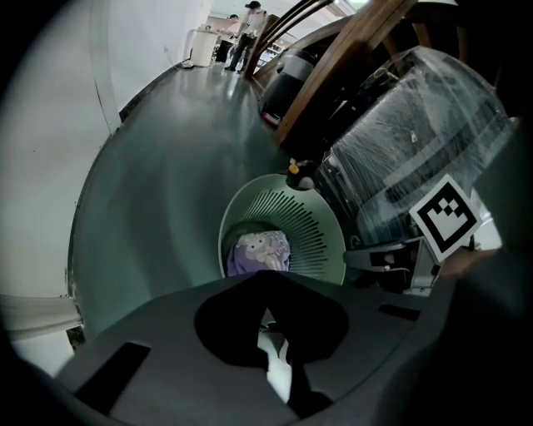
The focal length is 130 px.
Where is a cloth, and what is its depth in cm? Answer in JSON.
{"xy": [263, 250], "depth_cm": 41.6}
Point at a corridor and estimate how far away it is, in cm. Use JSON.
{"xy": [163, 180], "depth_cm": 46.9}
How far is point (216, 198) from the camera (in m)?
0.54
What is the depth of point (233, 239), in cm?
48.1
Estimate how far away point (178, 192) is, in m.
0.48
